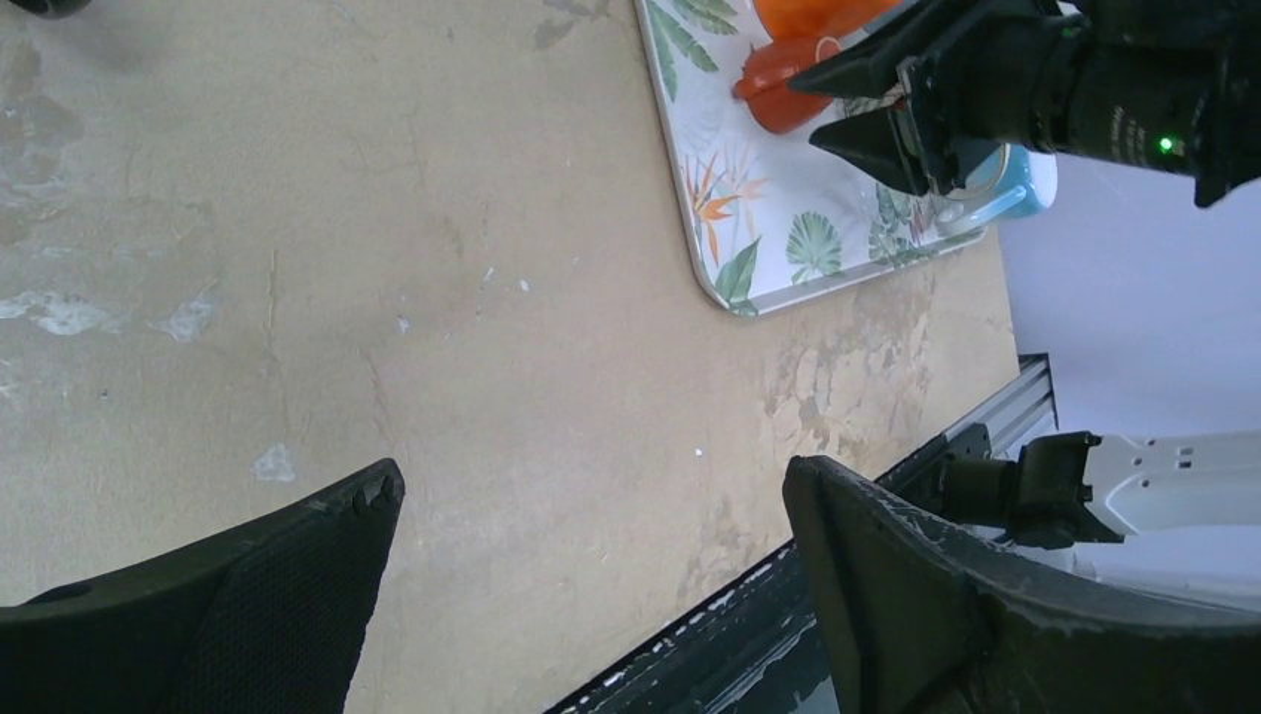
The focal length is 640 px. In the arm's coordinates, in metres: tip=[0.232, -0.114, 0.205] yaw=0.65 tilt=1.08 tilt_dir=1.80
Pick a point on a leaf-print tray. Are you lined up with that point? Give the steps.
Leaf-print tray: at (799, 229)
Going straight down, the gripper lands at: (370, 449)
Offset right in the picture ~ 0.311 m
Offset up in the picture ~ 0.167 m
Picture right, in the arm's axes = (cos(yaw), sin(yaw)) = (cos(0.65), sin(0.65)) = (0.796, 0.605)
Picture up, in the arm's axes = (-sin(yaw), cos(yaw)) = (-0.605, 0.796)
Move = offset right * picture right + offset up * picture up = 0.311 * (0.796, 0.605) + 0.167 * (-0.605, 0.796) = (0.147, 0.321) m
New position = tip + move = (0.232, -0.114) + (0.147, 0.321) = (0.379, 0.207) m
Distance to move = sqrt(0.147**2 + 0.321**2) = 0.353 m
Lined up (within 0.02 m)? 0.353 >= 0.02, so no
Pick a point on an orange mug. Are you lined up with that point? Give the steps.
Orange mug: at (781, 107)
Going straight down, the gripper lands at: (370, 449)
Offset right in the picture ~ 0.262 m
Offset up in the picture ~ 0.241 m
Picture right, in the arm's axes = (cos(yaw), sin(yaw)) = (cos(0.65), sin(0.65)) = (0.796, 0.605)
Picture up, in the arm's axes = (-sin(yaw), cos(yaw)) = (-0.605, 0.796)
Move = offset right * picture right + offset up * picture up = 0.262 * (0.796, 0.605) + 0.241 * (-0.605, 0.796) = (0.063, 0.350) m
New position = tip + move = (0.232, -0.114) + (0.063, 0.350) = (0.295, 0.236) m
Distance to move = sqrt(0.063**2 + 0.350**2) = 0.356 m
Lined up (within 0.02 m)? 0.356 >= 0.02, so no
